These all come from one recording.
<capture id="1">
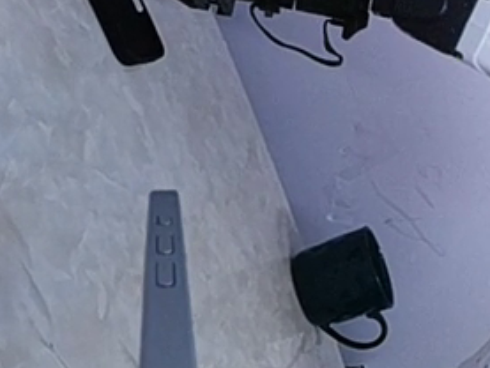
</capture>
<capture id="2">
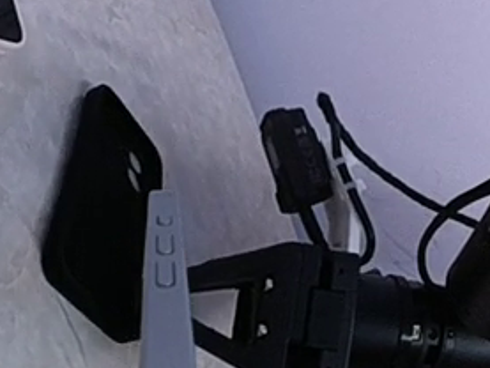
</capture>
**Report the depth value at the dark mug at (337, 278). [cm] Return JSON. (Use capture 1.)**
{"estimate_cm": 62.3}

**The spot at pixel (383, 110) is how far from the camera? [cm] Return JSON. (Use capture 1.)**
{"estimate_cm": 76.9}

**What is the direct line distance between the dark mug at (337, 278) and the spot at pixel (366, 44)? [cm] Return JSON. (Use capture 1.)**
{"estimate_cm": 31.4}

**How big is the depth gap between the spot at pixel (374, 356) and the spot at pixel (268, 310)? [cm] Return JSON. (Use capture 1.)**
{"estimate_cm": 24.2}

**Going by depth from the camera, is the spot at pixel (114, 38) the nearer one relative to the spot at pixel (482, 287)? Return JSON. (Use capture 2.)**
{"estimate": false}

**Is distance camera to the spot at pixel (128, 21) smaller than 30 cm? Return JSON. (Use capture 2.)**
{"estimate": false}

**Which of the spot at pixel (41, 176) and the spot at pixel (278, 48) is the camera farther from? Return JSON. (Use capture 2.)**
{"estimate": "spot at pixel (278, 48)"}

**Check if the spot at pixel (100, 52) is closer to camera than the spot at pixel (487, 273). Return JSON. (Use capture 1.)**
{"estimate": true}

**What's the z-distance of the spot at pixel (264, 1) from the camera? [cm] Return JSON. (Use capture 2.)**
{"estimate_cm": 84.4}

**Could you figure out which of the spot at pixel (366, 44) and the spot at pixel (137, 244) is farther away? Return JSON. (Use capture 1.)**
{"estimate": "spot at pixel (366, 44)"}

